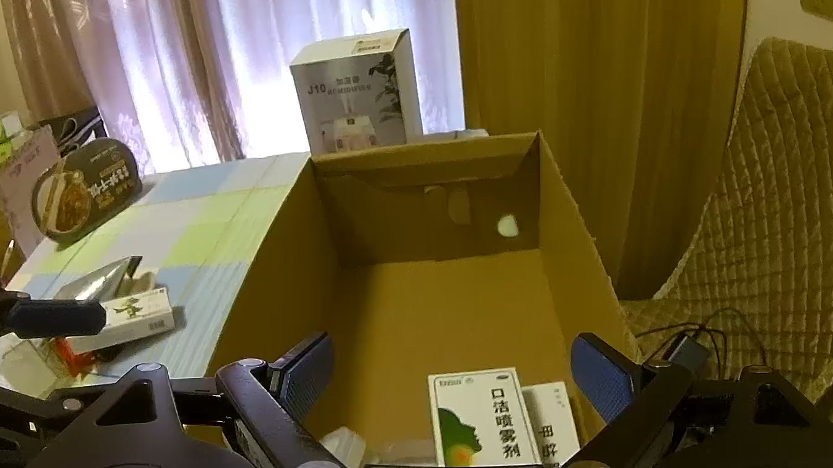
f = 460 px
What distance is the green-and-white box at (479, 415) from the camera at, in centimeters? 25.0 cm.
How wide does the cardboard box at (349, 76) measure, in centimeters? That'd be about 14.9 cm.
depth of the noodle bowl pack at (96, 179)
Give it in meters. Close to 0.584 m.
